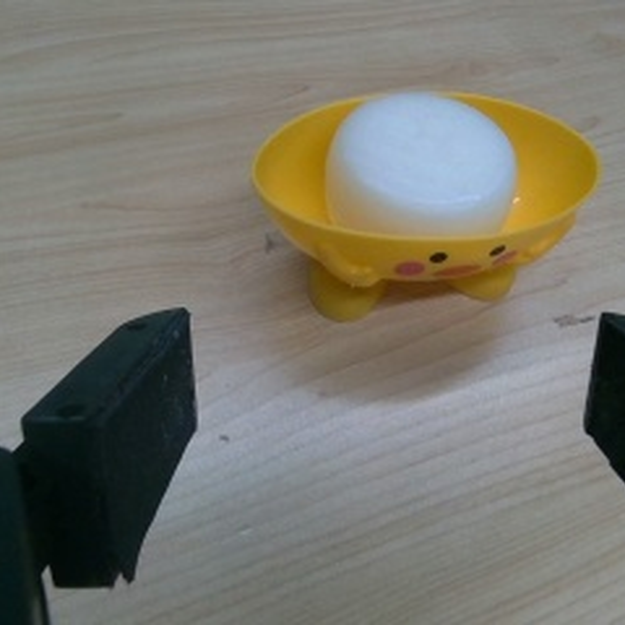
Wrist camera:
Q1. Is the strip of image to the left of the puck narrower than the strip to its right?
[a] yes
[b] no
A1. [b] no

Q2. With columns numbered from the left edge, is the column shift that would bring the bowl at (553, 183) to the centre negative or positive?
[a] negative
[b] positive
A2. [a] negative

